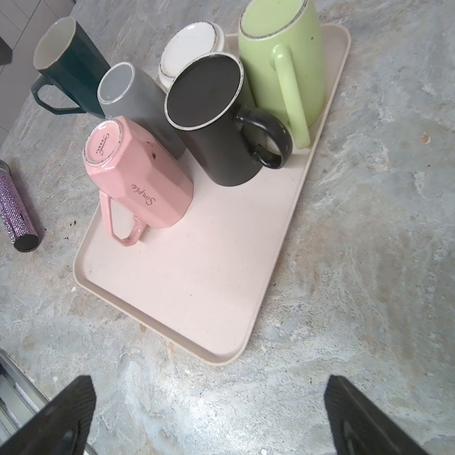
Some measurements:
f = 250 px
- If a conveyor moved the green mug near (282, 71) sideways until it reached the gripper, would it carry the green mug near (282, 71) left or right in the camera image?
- left
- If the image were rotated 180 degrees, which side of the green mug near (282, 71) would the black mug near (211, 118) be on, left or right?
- right
